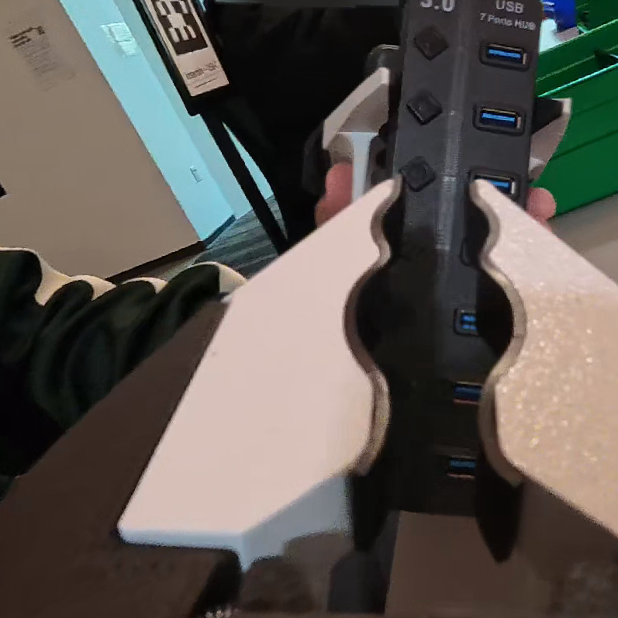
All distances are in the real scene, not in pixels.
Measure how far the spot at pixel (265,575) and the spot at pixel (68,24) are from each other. 452.8 cm
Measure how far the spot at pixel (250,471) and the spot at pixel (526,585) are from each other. 19.6 cm
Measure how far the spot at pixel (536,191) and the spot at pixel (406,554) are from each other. 16.2 cm
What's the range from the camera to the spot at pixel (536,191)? 23.4 cm
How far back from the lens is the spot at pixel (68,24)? 399.5 cm
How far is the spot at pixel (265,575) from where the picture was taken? 6.5 cm
